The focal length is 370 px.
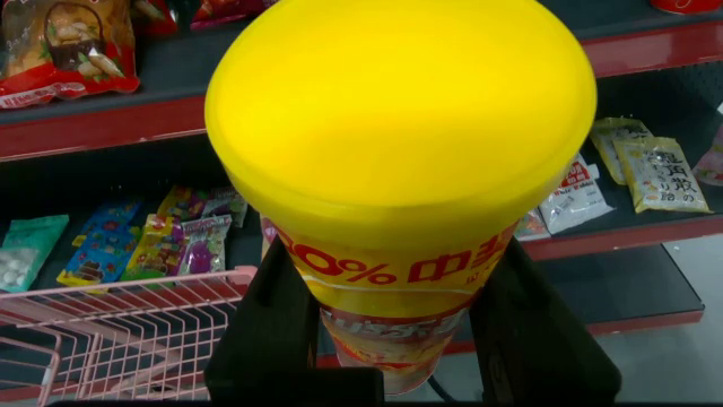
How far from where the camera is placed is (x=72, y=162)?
0.830 meters

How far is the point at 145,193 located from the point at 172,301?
473mm

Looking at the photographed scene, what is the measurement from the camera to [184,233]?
77.6 cm

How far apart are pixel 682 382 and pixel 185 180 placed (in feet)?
4.521

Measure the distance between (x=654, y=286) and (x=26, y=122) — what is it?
1407 millimetres

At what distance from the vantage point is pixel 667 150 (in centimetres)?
78.9

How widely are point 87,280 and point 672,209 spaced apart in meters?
1.183

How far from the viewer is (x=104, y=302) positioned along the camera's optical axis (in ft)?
1.749

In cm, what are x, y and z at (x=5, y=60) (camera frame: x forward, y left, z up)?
(43.5, 42.9, 18.0)

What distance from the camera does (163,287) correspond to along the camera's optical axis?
0.505 m

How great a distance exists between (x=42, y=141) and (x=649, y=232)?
0.991 m

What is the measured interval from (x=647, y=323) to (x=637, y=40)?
0.960 meters

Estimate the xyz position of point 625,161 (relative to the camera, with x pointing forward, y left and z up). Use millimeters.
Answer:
(779, -554, 107)

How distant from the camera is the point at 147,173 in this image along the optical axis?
34.39 inches

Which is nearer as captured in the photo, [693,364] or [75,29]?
[75,29]

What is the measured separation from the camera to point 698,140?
2.705 ft

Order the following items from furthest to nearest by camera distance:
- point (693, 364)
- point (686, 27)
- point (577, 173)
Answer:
1. point (693, 364)
2. point (577, 173)
3. point (686, 27)

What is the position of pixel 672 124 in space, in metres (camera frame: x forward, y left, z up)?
(0.852, -0.715, 0.202)

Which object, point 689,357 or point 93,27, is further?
point 689,357

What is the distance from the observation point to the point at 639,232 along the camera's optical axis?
0.720 m

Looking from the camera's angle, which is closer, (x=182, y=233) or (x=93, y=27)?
(x=93, y=27)

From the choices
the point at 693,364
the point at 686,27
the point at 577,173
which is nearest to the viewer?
the point at 686,27

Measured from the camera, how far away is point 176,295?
52.8 cm
